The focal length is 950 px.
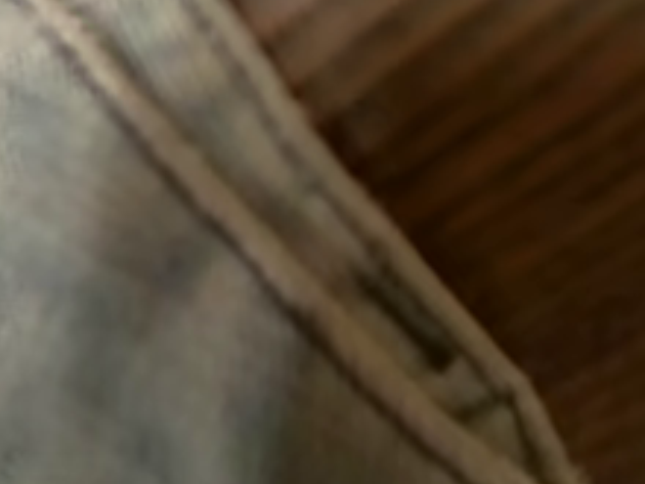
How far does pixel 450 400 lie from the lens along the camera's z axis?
84 mm

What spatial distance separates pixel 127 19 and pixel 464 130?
0.031 meters

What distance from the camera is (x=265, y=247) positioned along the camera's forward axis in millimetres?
78

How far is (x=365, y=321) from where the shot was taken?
3.22 inches

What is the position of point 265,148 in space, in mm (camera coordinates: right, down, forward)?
(-5, -8, 81)

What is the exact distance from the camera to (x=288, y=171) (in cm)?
8.1

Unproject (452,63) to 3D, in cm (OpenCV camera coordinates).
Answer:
(1.1, -1.6, 8.6)

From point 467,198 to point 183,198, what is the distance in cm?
2.7

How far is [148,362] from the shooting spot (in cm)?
8.0

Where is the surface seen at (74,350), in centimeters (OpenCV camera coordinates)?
(-2.1, 0.9, 8.0)

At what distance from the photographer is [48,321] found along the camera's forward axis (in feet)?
0.261

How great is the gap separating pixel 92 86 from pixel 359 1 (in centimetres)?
2.5

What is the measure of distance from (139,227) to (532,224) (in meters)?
0.036

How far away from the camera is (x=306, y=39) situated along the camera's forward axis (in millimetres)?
87

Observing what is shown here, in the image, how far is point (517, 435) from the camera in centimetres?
8.7

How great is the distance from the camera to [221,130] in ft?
0.263

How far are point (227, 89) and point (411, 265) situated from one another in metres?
0.022
